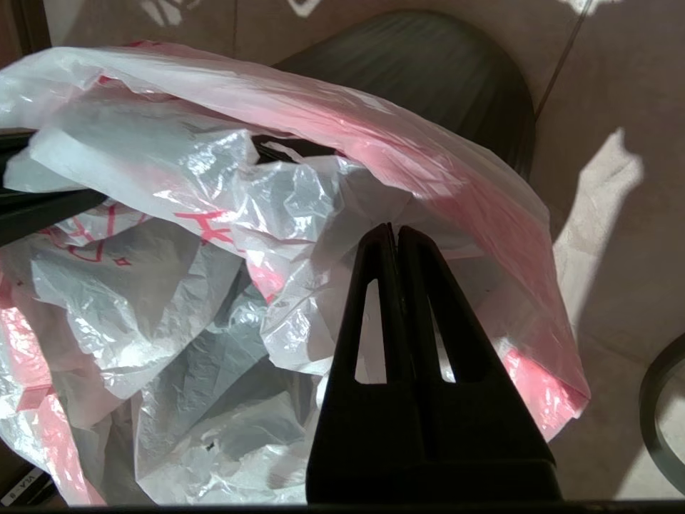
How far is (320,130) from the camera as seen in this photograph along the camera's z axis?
0.440 feet

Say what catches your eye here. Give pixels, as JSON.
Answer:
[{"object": "grey hoop", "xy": [646, 388]}]

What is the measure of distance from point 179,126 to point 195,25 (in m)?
0.389

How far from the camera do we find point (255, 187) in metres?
0.137

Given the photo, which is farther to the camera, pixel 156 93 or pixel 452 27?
pixel 452 27

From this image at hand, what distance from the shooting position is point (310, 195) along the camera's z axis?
13.4 centimetres

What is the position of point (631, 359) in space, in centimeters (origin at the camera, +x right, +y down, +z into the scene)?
(26.7, 9.4, 40.9)

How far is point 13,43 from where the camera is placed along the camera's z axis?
0.600 metres

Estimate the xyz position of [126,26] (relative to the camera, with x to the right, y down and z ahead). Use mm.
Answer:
(-239, -255, 516)

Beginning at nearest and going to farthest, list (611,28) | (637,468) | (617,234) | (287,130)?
1. (287,130)
2. (611,28)
3. (617,234)
4. (637,468)

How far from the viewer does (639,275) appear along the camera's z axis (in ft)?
1.218

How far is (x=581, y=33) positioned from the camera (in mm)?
314

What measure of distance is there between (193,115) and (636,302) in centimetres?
39.1

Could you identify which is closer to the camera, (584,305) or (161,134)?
(161,134)

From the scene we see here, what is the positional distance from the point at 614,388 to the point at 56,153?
482mm

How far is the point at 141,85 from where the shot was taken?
0.152 m

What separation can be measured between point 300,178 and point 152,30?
469 mm

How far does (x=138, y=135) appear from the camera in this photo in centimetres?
14.5
